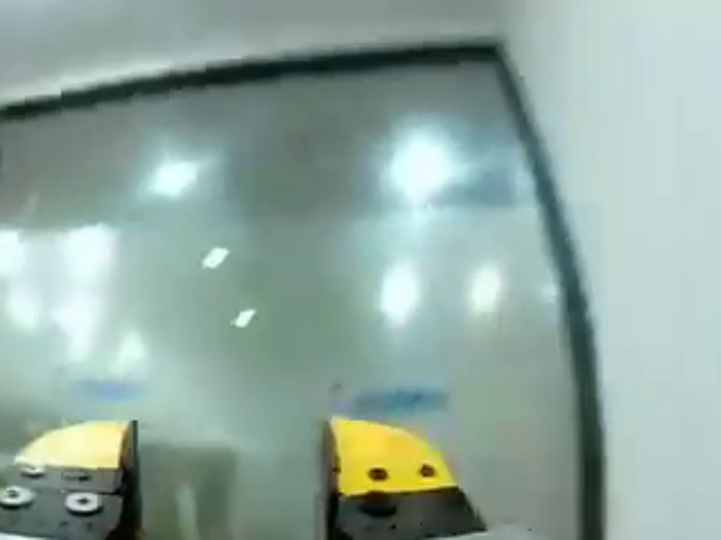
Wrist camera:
Question: Estimate depth: the spot at pixel <453, 48>.
Answer: ~1.444m.

Question: the spot at pixel <229, 520> further than 0.7m from cam
Answer: Yes.

Question: Is the gap between the camera and the spot at pixel <500, 342> smaller than 2m?
Answer: Yes.

Question: the depth at the spot at pixel <557, 116>?
Answer: ~1.074m.

Question: Need to know the nearer one: the spot at pixel <550, 430> or the spot at pixel <218, 204>.
Answer: The spot at pixel <550, 430>.

Question: Need depth of the spot at pixel <53, 328> from the camera.
Answer: ~1.036m.

Question: I'm wondering how far the spot at pixel <218, 204> is from the spot at pixel <53, 328>.
Answer: ~0.551m.

